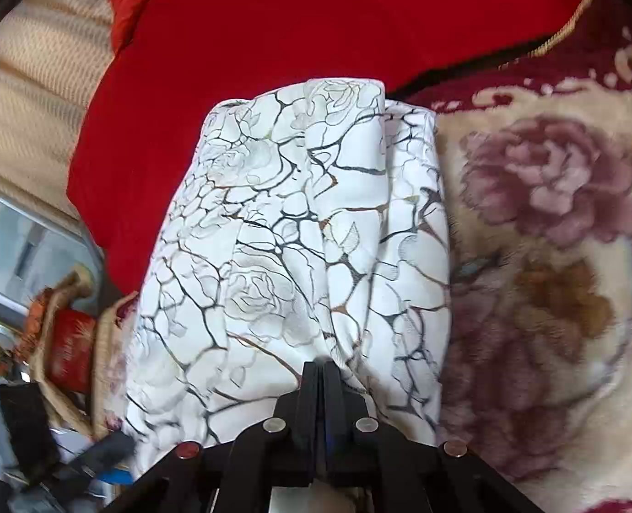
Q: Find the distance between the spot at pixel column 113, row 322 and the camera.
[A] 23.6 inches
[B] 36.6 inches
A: [A] 23.6 inches
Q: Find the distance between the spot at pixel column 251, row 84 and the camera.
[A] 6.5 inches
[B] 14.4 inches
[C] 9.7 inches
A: [B] 14.4 inches
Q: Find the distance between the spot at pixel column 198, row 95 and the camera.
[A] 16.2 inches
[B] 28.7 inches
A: [A] 16.2 inches
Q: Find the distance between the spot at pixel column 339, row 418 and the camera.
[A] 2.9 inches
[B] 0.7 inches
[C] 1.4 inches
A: [A] 2.9 inches
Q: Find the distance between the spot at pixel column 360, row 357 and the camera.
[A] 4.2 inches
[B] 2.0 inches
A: [A] 4.2 inches
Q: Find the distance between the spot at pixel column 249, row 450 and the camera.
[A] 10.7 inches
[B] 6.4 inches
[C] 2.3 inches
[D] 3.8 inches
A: [C] 2.3 inches
